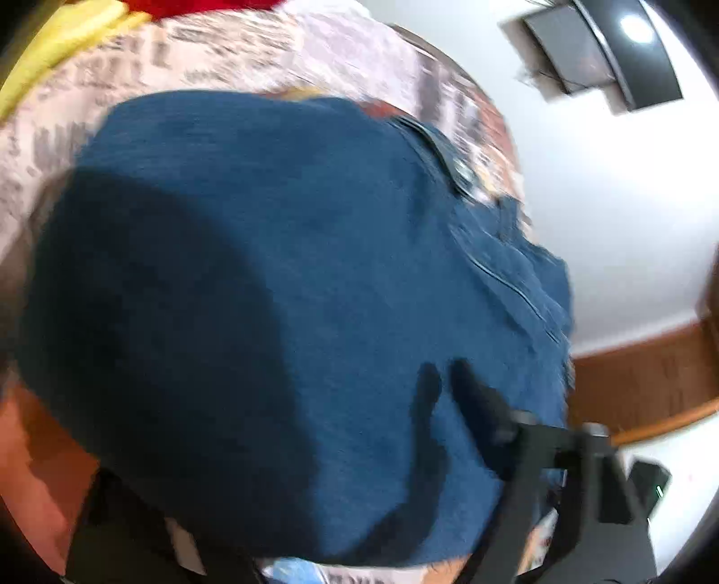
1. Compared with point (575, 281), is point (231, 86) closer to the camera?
Yes.
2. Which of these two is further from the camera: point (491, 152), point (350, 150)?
Measured from the camera, the farther of point (491, 152) and point (350, 150) is point (491, 152).
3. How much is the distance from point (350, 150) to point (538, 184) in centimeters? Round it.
Point (350, 150) and point (538, 184) sit about 147 centimeters from each other.
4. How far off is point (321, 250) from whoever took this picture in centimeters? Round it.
In this image, the depth of point (321, 250) is roughly 9 centimeters.
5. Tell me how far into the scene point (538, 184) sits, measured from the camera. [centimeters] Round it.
Point (538, 184) appears at a camera distance of 114 centimeters.
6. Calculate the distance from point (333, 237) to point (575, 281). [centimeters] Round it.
The 3D distance between point (333, 237) and point (575, 281) comes to 195 centimeters.
